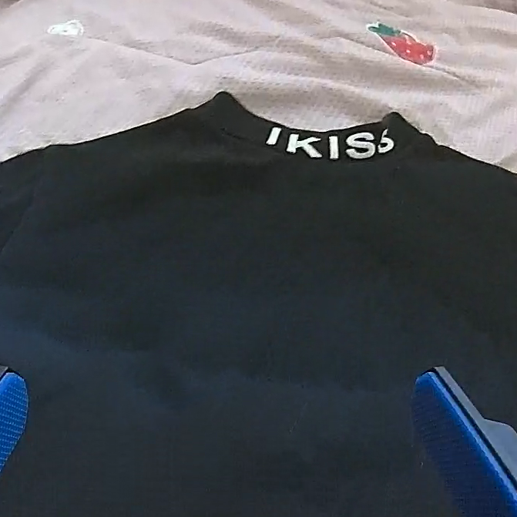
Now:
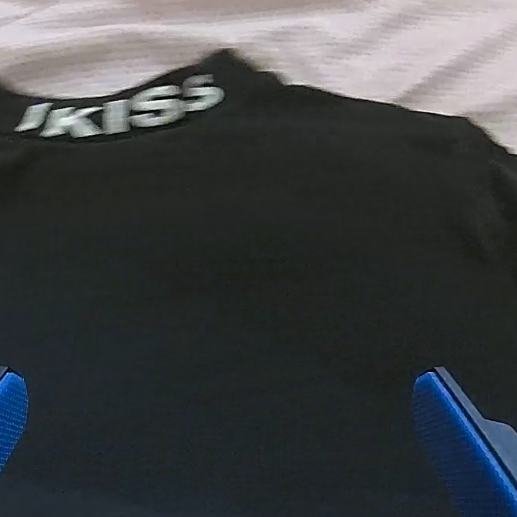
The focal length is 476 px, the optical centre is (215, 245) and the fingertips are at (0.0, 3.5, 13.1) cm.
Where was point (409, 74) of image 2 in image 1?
[505, 145]
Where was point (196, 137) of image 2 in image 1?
[382, 169]
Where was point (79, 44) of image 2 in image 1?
[289, 87]
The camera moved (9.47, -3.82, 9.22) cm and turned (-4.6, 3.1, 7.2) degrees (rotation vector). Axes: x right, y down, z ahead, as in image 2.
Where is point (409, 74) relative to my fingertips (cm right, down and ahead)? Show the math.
In image 1: (505, 145)
Lens distortion: too large to triangulate
Depth by eye ~ 23.6 cm
Right of the camera ~ 10.7 cm
Down from the camera ~ -9.5 cm
From the fingertips = (right, down, depth) - fingertips = (10.7, -9.5, 23.6) - (0.0, 3.5, 13.1) = (10.7, -13.0, 10.5) cm
Between the fingers? no
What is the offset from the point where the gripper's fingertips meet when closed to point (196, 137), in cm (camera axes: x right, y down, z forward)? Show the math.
In image 1: (382, 169)
Lens distortion: too large to triangulate
Depth by eye ~ 20.2 cm
Right of the camera = (x - centre x) * depth / focal length = (196 - 215) * 20.2 / 476 = -0.8 cm
Down from the camera = (y - centre y) * depth / focal length = (137 - 245) * 20.2 / 476 = -4.6 cm
From the fingertips = (right, down, depth) - fingertips = (-0.8, -4.6, 20.2) - (0.0, 3.5, 13.1) = (-0.8, -8.1, 7.1) cm
Between the fingers? no
